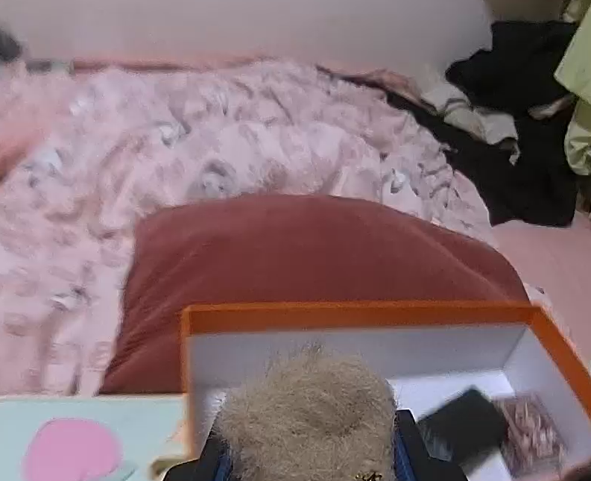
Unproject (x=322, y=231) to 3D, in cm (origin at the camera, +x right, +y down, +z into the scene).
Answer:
(2.0, -0.7, 34.1)

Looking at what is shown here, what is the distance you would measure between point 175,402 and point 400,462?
0.203m

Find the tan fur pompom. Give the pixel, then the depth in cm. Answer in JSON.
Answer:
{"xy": [314, 456], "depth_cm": 8.6}

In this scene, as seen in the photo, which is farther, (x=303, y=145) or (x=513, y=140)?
(x=513, y=140)

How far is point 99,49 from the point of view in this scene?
45.67 inches

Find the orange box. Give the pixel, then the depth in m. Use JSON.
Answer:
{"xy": [560, 351], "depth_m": 0.263}

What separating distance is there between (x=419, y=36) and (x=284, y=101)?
1.930 ft

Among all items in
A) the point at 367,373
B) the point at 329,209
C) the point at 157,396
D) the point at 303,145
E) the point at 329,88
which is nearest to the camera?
the point at 367,373

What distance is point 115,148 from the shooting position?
2.003ft

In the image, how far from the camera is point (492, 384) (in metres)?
0.302

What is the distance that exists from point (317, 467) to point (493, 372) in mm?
274

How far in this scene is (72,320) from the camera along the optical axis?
435mm

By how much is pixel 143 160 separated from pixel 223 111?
0.279 m

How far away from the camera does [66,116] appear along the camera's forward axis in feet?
2.201

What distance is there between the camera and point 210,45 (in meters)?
1.216

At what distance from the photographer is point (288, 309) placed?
243 millimetres

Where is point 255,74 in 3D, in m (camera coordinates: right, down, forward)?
(-0.096, -0.392, 1.035)

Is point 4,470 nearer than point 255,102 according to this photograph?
Yes

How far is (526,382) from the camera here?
0.948 ft
